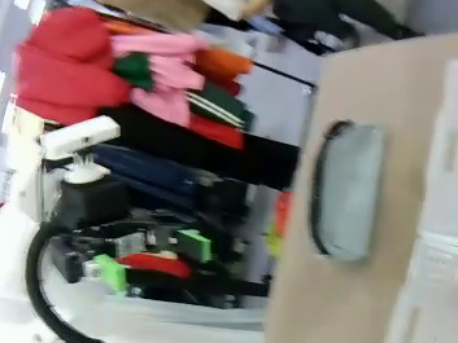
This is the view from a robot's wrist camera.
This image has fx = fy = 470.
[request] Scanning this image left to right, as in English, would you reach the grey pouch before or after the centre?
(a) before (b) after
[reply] b
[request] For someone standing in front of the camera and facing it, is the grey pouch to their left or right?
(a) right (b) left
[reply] b
